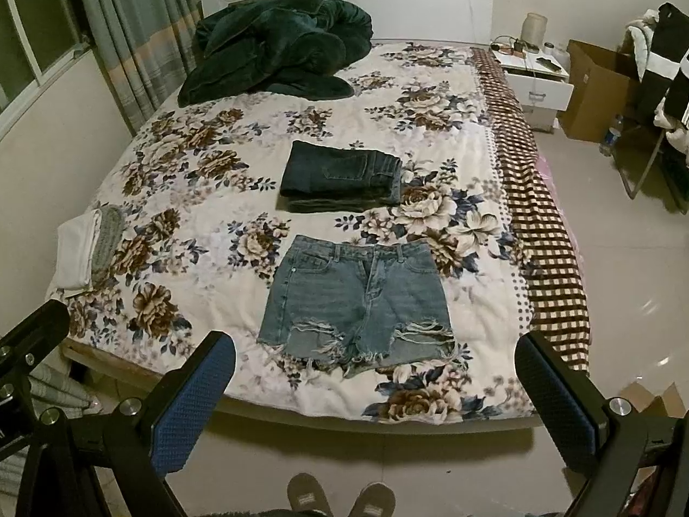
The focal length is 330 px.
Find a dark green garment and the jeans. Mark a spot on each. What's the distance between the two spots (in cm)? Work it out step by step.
Dark green garment: at (285, 43), depth: about 119.7 cm
Jeans: at (357, 309), depth: about 77.3 cm
Gap in the image plane: about 103.5 cm
Depth gap = 119.7 - 77.3 = 42.4 cm
Distance = sqrt(gap in the image plane^2 + depth gap^2) = sqrt(103.5^2 + 42.4^2) = 111.8 cm
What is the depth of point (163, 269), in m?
0.848
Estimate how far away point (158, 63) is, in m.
1.462
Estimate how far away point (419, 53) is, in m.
1.605
